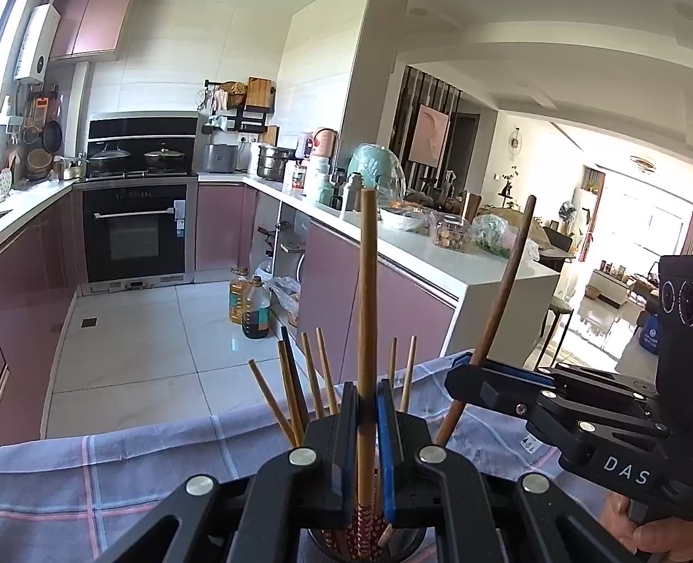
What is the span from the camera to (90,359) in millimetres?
1281

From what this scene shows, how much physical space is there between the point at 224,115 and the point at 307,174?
3.859 feet

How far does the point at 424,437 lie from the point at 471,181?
4610 mm

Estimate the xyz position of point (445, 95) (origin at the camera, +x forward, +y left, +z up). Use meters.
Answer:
(3.422, -1.130, 2.232)

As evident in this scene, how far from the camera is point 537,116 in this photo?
3.51 meters

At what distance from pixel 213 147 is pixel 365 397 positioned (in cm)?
238.3

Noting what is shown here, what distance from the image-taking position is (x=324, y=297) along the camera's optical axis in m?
1.33

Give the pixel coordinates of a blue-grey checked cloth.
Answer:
(62, 497)

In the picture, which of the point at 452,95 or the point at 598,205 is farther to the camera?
the point at 598,205

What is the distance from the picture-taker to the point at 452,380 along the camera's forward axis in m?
0.15

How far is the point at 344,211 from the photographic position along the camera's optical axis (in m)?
1.32

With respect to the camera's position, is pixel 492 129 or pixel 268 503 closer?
pixel 268 503

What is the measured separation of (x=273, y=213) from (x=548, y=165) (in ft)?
16.08

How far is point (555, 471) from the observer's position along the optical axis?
12.76 inches

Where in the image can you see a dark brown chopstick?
(502, 291)

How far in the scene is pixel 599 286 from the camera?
11.759 ft

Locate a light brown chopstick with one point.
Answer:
(366, 291)

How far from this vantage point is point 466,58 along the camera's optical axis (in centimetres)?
239.6

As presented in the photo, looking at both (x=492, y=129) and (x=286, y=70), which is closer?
(x=286, y=70)

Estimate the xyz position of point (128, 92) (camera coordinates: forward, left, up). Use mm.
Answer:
(1826, 1659, 1462)
